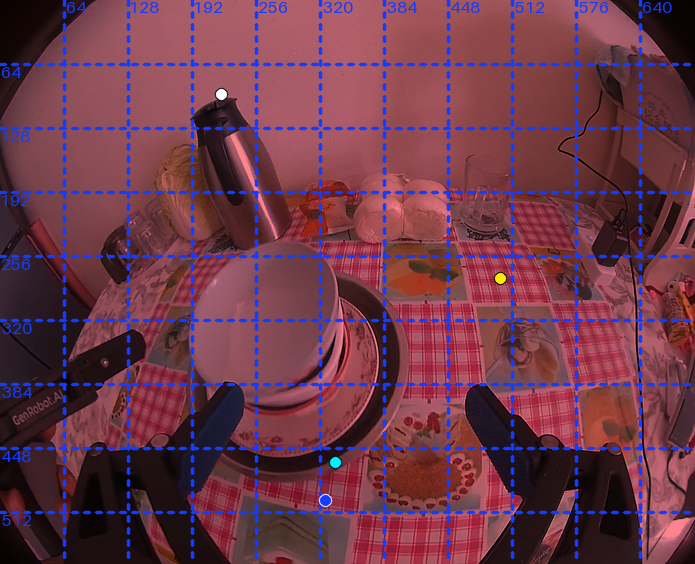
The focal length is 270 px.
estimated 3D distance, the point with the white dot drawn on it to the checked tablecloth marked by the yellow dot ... 0.627 metres
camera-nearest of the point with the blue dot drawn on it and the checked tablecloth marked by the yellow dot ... The point with the blue dot drawn on it
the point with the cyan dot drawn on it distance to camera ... 0.177 metres
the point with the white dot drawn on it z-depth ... 0.374 metres
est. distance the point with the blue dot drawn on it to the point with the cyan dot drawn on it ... 0.077 metres
